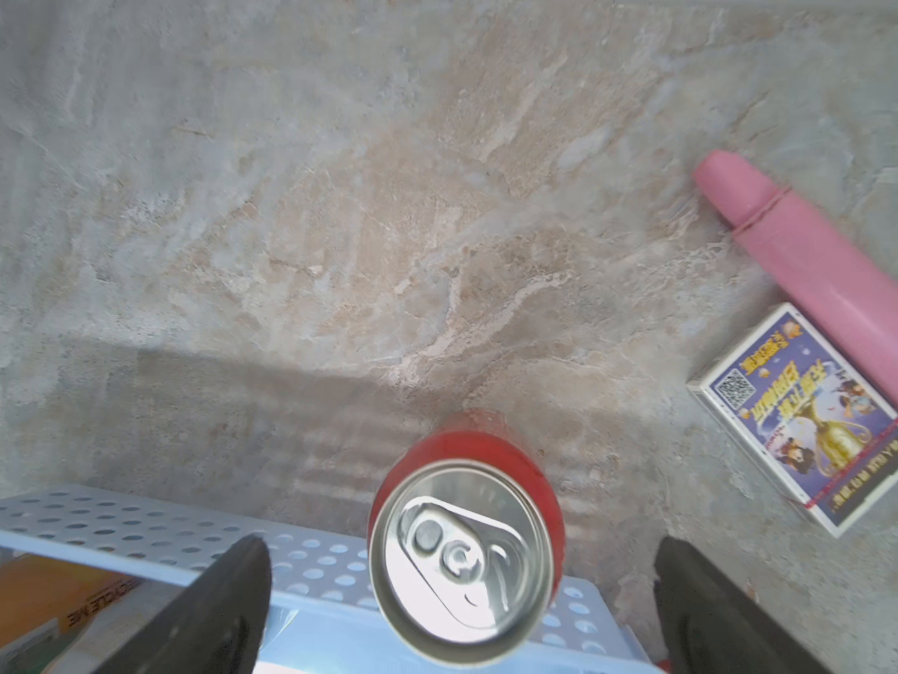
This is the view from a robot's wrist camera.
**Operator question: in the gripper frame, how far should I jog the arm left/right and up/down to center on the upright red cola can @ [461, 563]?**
left: 0.1 centimeters / down: 3.2 centimeters

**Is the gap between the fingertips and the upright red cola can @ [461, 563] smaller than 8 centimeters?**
yep

